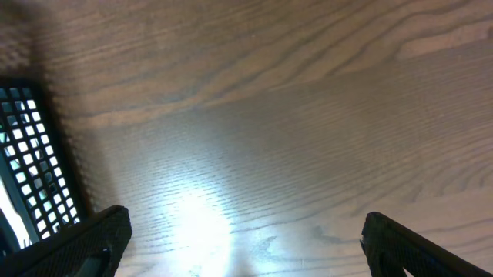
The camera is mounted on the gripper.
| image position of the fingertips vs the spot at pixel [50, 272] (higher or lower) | higher |
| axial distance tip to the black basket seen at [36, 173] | 4.9 in |
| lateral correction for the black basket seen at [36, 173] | left |
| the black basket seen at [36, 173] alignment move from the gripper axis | left 7.8 in, then down 2.3 in |
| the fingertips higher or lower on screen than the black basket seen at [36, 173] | lower |
